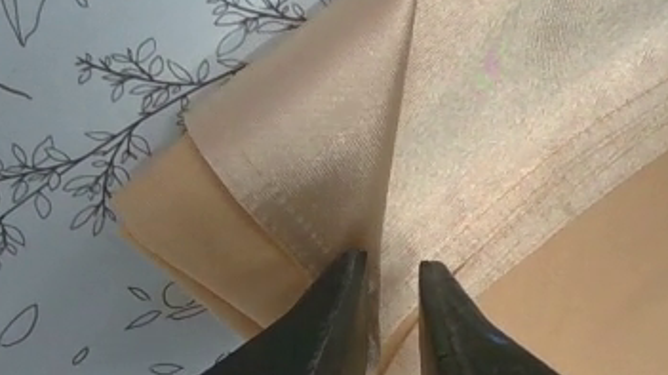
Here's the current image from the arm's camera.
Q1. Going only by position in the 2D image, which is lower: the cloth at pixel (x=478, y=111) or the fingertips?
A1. The fingertips.

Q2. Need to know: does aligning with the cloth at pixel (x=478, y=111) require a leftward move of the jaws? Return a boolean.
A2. False

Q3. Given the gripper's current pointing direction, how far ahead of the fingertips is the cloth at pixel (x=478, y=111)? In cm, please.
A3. Approximately 3.3cm.

